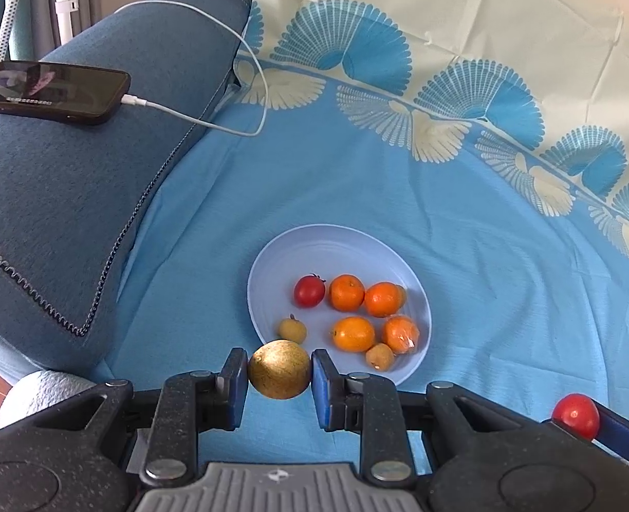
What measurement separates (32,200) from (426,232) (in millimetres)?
458

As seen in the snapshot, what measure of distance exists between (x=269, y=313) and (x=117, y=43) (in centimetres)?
34.4

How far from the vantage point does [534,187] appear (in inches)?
25.87

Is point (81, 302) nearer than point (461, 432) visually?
No

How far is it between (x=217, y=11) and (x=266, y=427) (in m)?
0.579

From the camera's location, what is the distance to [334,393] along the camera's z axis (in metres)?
0.104

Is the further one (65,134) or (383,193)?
(383,193)

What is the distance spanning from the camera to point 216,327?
35.1 centimetres

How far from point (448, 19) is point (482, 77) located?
0.423 feet

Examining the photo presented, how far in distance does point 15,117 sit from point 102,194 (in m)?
0.110

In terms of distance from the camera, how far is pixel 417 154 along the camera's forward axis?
60.3 centimetres

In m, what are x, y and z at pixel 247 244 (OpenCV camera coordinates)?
(-0.074, -0.013, 0.417)

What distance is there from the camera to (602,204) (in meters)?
0.718

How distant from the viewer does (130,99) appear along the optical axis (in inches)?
11.33

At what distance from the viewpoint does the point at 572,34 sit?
21.02 inches

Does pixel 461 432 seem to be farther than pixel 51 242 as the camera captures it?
No

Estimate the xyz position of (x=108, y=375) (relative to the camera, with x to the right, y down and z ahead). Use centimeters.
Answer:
(-18.1, 10.6, 29.2)

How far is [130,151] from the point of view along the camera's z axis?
1.043 feet

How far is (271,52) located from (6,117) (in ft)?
1.603

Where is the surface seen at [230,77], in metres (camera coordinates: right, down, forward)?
(-0.139, -0.310, 0.602)

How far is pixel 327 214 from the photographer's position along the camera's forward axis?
0.476 metres

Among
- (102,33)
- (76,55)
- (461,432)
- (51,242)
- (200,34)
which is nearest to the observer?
(461,432)

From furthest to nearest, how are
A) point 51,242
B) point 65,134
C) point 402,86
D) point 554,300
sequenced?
point 402,86
point 554,300
point 65,134
point 51,242
